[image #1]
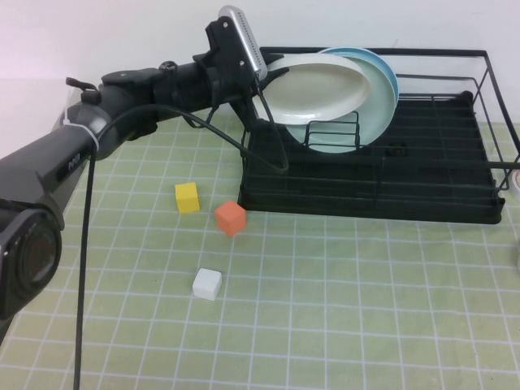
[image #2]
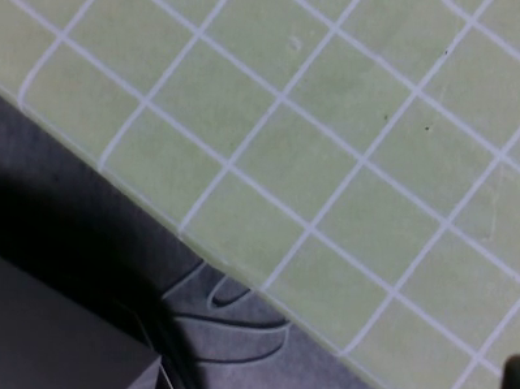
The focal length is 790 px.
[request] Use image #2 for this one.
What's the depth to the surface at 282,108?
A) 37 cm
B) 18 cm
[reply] A
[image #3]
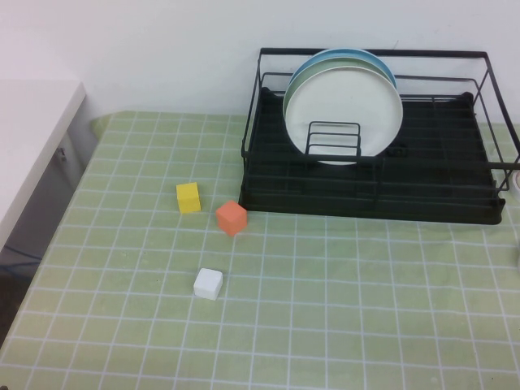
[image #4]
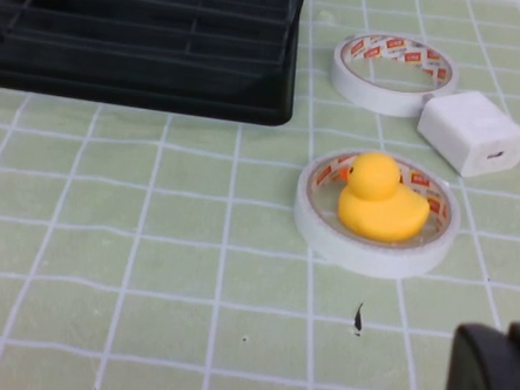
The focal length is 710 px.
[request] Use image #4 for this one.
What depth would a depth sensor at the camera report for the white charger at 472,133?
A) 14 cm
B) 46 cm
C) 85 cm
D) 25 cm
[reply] B
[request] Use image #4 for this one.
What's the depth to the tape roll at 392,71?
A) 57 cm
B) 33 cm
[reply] A
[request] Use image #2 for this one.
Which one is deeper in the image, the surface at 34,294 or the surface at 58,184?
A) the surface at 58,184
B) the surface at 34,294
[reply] A
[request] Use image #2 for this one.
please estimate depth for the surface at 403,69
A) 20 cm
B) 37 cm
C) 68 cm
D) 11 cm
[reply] B
